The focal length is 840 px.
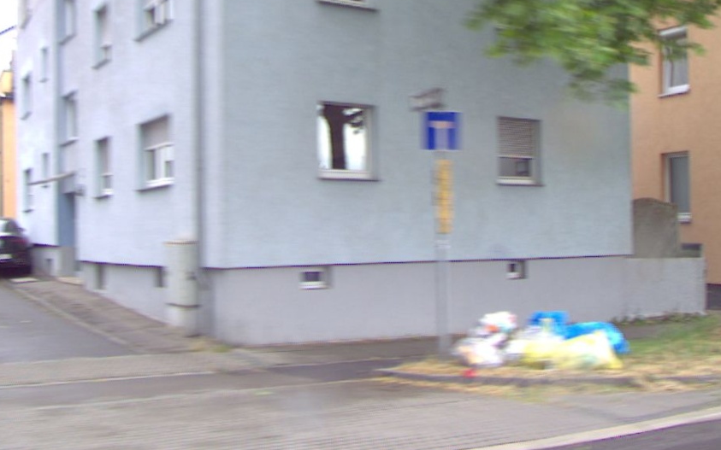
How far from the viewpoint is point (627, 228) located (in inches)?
674

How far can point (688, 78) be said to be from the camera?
20.4 meters

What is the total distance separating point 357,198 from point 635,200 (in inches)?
284

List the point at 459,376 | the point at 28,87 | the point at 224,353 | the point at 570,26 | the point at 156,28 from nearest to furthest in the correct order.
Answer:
the point at 570,26, the point at 459,376, the point at 224,353, the point at 156,28, the point at 28,87

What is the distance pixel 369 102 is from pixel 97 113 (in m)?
6.39

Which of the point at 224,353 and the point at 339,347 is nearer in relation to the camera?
the point at 224,353

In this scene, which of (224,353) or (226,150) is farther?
(226,150)

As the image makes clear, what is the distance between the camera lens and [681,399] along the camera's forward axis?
734 cm

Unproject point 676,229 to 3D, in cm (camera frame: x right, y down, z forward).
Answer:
(759, 9, 2074)

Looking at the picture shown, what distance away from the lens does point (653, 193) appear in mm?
21341

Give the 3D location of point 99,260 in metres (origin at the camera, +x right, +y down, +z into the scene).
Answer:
(-5.60, 0.73, 17.77)

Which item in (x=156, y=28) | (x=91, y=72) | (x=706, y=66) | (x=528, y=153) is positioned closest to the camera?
(x=156, y=28)

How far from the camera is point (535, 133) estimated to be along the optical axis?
15561mm

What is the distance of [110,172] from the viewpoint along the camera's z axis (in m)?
16.1

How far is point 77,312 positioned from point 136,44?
15.6ft

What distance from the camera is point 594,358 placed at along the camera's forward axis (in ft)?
28.0

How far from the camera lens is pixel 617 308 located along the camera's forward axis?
55.3ft

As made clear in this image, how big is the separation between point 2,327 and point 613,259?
11288mm

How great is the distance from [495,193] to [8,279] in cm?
1155

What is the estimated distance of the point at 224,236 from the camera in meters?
12.0

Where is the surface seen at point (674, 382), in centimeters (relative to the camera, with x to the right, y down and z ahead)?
(292, 141, 802)

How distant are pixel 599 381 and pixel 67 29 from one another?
1572 centimetres

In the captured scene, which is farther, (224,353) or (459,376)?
(224,353)
